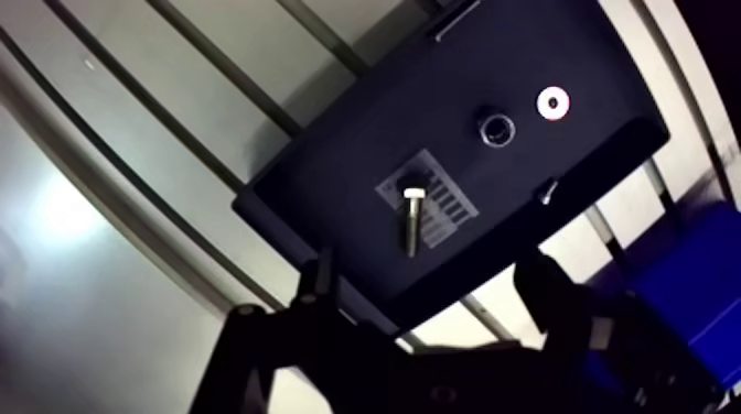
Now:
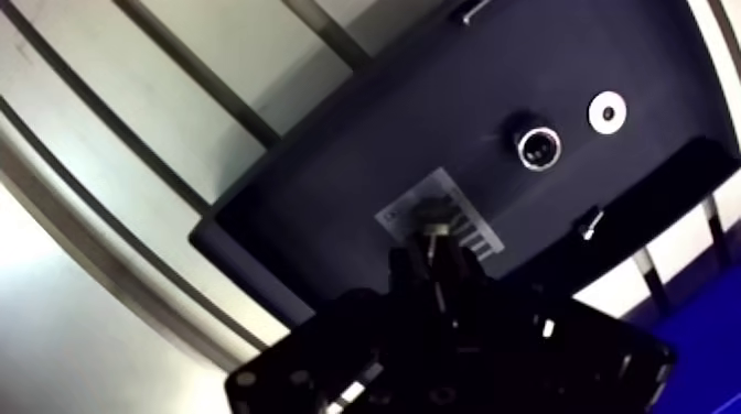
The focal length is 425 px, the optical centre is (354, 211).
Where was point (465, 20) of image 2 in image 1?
[437, 38]
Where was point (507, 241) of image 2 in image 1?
[481, 207]
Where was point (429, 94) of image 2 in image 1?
[413, 93]
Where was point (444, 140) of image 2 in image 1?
[426, 127]
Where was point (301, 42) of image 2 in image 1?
[318, 57]
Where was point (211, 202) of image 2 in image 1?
[246, 181]
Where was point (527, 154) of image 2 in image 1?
[489, 136]
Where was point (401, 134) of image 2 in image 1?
[394, 124]
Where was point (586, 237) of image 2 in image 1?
[544, 202]
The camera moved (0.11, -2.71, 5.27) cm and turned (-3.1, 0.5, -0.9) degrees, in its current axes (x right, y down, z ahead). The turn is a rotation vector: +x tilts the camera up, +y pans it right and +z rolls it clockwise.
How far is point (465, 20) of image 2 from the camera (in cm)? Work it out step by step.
Same point in image 1: (437, 38)
Lens distortion: too large to triangulate
Depth: about 13.2 cm
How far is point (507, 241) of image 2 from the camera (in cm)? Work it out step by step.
Same point in image 1: (481, 207)
Lens distortion: too large to triangulate
Depth: about 18.0 cm
